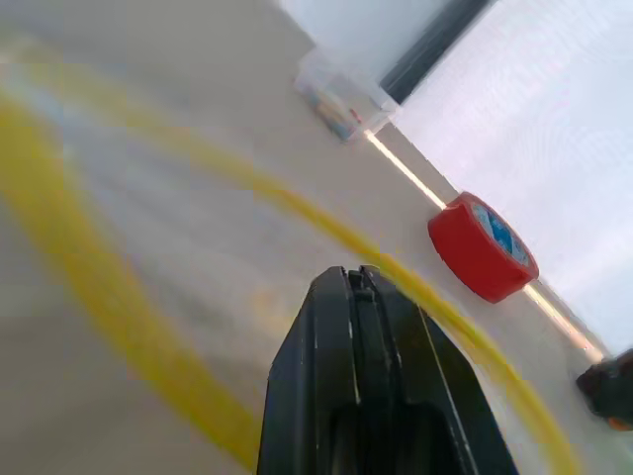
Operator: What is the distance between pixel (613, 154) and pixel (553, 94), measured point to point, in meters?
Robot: 0.138 meters
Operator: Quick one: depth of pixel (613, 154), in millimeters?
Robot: 612 millimeters
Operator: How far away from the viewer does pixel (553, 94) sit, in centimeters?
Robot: 65.6 centimeters
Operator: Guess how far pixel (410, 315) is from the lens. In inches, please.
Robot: 2.8 inches
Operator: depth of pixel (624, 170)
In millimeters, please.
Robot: 604 millimeters
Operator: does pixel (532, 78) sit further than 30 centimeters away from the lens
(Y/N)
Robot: Y
